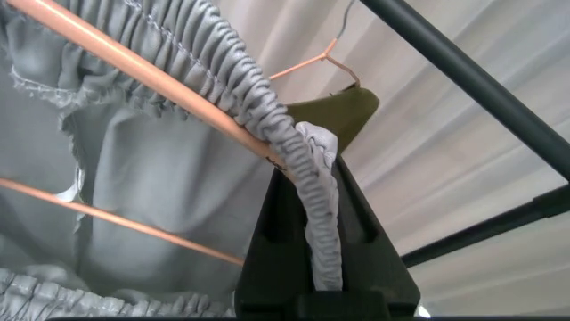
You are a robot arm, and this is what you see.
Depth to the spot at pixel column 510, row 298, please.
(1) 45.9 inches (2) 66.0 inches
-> 1
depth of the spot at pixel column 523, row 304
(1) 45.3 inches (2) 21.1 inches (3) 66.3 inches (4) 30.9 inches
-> 1
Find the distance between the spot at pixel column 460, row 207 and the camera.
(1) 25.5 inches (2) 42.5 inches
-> 2
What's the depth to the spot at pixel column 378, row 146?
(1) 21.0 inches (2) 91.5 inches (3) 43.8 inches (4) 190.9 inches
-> 3
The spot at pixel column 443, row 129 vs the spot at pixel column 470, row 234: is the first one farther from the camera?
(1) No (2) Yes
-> 2
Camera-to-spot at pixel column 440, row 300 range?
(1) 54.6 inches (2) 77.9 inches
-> 1
